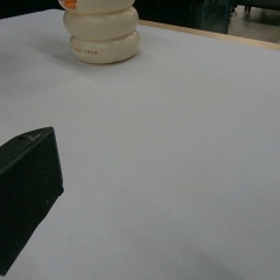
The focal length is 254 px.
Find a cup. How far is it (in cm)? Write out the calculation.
Location: (103, 30)
Edges: (69, 32), (137, 32)
Size in the image = 137 - 69 = 68 px
Actual size ≈ 9.2 cm
Depth = focal length · actual size / size in the image = 254 · 9.2 / 68 = 34.4 cm
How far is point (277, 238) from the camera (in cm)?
14.5
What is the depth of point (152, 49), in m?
0.403
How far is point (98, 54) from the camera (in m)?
0.340
